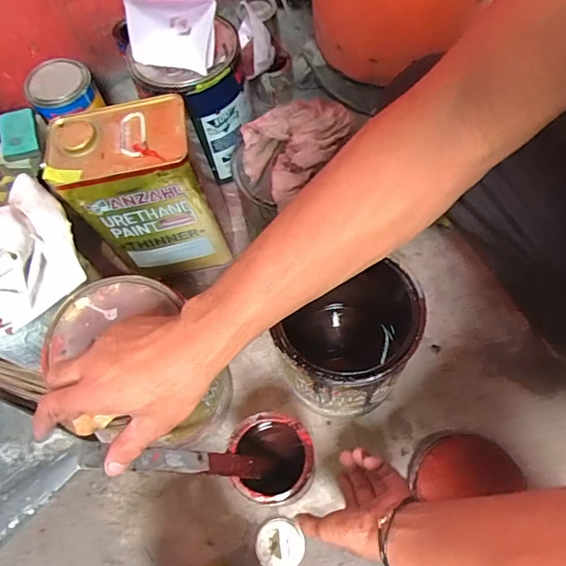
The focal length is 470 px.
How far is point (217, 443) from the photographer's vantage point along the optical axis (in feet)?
2.058

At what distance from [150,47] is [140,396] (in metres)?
0.506

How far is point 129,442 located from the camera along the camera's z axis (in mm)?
375

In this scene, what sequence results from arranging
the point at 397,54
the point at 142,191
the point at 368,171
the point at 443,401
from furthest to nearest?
the point at 397,54 > the point at 443,401 > the point at 142,191 > the point at 368,171

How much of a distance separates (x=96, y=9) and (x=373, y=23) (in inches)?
17.22

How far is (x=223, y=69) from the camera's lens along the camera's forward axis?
2.119 feet

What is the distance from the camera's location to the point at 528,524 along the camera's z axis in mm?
296

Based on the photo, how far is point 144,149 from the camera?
1.766 ft

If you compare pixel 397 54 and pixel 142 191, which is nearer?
pixel 142 191

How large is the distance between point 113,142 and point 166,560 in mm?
500

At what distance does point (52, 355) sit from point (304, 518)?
31.4cm

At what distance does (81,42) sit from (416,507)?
2.749ft

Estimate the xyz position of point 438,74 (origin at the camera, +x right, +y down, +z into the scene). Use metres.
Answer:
(0.094, -0.126, 0.294)

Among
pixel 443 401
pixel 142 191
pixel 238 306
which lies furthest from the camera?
pixel 443 401

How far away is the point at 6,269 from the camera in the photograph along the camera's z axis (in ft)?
1.563

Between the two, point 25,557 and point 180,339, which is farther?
point 25,557

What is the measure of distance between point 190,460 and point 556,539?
1.089ft

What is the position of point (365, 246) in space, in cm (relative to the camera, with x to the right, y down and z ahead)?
(5.6, -2.4, 32.3)

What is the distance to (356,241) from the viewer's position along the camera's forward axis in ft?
1.039

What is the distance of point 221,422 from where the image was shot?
635mm

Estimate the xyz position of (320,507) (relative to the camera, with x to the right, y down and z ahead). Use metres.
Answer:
(0.048, 0.285, 0.584)

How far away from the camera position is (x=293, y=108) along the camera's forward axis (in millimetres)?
581

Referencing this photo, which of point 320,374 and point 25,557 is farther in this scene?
point 25,557
